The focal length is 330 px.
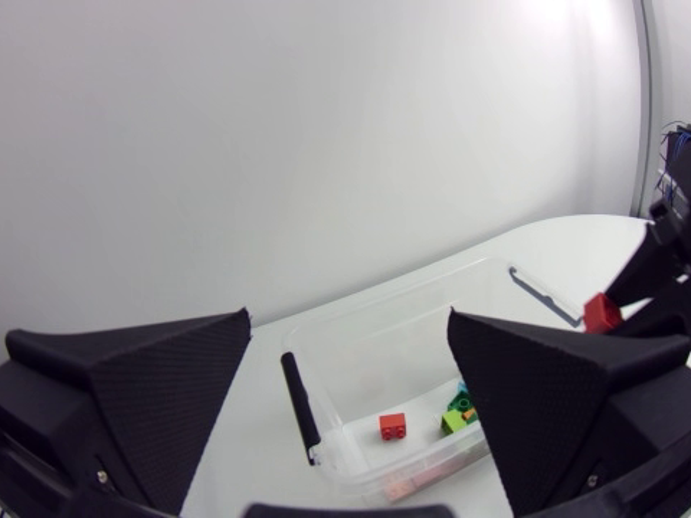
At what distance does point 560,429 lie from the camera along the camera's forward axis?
5.2 centimetres

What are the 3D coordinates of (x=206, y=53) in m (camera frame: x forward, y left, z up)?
(0.386, 0.211, 0.303)

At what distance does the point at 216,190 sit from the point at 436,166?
1.375 ft

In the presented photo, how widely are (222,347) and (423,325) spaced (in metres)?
0.316

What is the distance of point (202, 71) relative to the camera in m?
0.397

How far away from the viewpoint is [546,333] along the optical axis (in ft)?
0.230

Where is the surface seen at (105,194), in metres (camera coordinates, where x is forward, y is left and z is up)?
(0.420, 0.391, 0.096)

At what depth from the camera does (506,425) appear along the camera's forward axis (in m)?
0.074

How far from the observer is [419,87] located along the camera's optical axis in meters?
0.529

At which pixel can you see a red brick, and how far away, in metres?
[393, 423], 0.360 metres

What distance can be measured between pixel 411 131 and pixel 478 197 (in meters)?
0.245

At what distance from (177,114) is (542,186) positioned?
874 millimetres

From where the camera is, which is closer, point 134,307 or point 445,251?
point 134,307

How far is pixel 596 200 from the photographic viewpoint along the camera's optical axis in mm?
925

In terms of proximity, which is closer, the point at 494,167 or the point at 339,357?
the point at 339,357

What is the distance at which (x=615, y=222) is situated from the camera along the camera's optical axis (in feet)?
2.224

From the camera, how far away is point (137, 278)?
1.640 feet

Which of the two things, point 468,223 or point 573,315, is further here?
point 468,223
